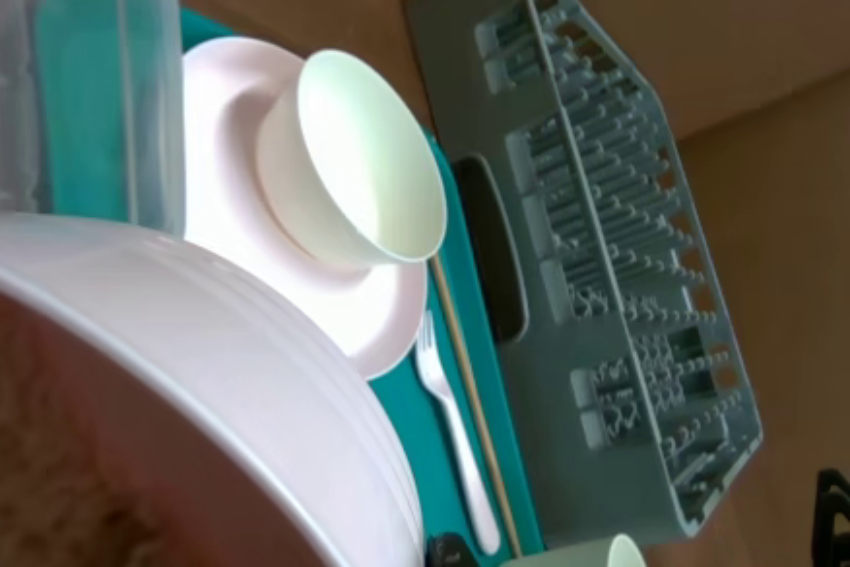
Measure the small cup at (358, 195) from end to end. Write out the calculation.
True size ~ 10.3 cm
Endpoints: (303, 70), (388, 263)
Apparent size = sqrt((388 - 303)**2 + (263 - 70)**2) = 211 px
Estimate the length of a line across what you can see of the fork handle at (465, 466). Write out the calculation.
True size ~ 10.1 cm
Endpoints: (445, 400), (492, 552)
Apparent size = sqrt((492 - 445)**2 + (552 - 400)**2) = 159 px
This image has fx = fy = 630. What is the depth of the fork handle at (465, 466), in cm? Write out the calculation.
Distance = focal length * true size / apparent size = 630 * 10.1 / 159 = 40.0 cm
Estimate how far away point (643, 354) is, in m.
0.76
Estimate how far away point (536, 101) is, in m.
0.48
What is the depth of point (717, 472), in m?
0.61
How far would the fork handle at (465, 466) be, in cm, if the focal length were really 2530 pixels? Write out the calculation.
Distance = focal length * true size / apparent size = 2530 * 10.1 / 159 = 160.7 cm
